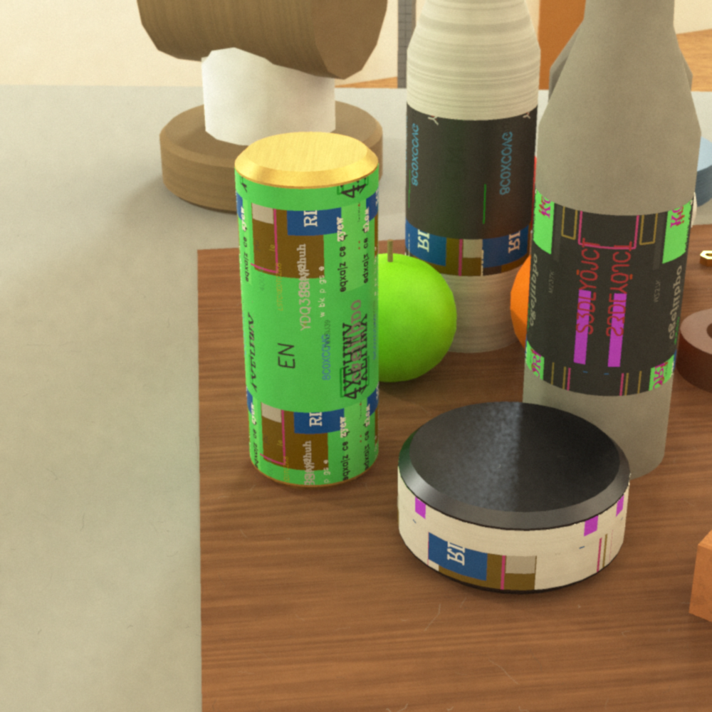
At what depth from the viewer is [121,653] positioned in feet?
1.464

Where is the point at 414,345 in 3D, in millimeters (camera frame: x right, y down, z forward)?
(25, -5, 582)

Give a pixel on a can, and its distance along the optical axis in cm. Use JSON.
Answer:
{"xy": [512, 497], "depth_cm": 46.4}

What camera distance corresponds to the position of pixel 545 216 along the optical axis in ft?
1.644

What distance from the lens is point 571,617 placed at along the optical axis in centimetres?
46.0

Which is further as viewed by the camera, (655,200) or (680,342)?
(680,342)

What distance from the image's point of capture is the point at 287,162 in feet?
1.572

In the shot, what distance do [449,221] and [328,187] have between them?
147 millimetres

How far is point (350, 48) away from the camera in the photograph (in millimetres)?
791

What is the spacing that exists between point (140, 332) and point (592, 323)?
0.252 meters

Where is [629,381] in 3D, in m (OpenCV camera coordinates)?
(0.106, 0.010, 0.514)

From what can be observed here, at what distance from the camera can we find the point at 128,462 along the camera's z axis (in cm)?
55.3

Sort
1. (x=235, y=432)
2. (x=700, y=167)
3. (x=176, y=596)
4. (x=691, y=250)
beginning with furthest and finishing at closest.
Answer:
(x=700, y=167), (x=691, y=250), (x=235, y=432), (x=176, y=596)

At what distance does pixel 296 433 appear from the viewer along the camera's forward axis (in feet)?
1.694

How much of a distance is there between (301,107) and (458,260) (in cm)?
22.7

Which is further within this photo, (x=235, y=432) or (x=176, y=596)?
(x=235, y=432)

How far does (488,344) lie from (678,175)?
0.174 metres

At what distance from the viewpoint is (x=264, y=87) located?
2.587 feet
